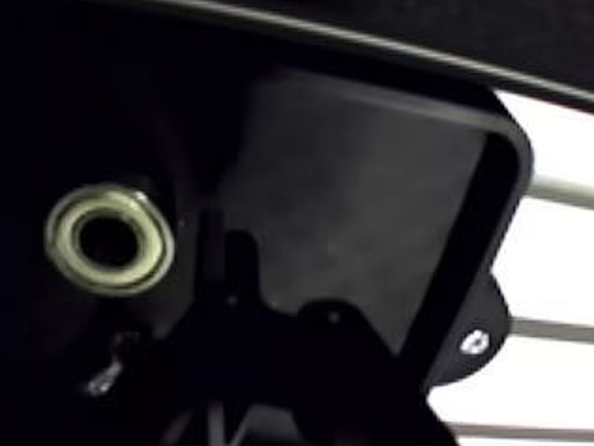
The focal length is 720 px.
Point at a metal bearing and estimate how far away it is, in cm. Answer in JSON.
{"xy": [109, 203], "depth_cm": 17.9}
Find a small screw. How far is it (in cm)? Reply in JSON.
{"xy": [476, 341], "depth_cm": 20.4}
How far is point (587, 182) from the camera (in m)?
0.191
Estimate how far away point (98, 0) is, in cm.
17.8
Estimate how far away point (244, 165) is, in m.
0.182
